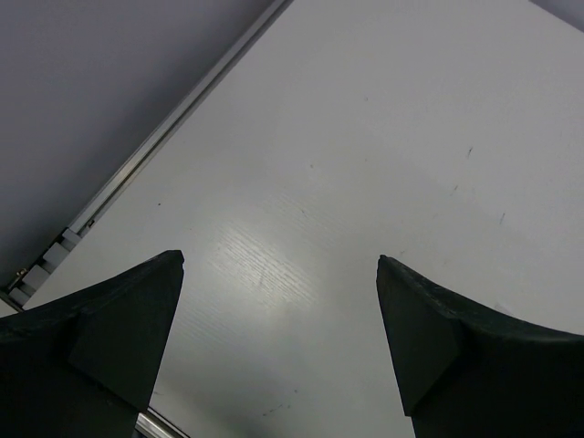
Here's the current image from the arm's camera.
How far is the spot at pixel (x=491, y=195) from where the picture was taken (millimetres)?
Around 421 millimetres.
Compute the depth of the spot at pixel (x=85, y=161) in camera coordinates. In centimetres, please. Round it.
Around 38 centimetres.
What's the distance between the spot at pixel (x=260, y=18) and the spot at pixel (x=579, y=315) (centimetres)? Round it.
Around 53 centimetres.
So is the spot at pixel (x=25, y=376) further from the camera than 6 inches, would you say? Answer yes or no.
No.
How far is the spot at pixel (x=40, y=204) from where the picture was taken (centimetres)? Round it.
Around 36 centimetres.
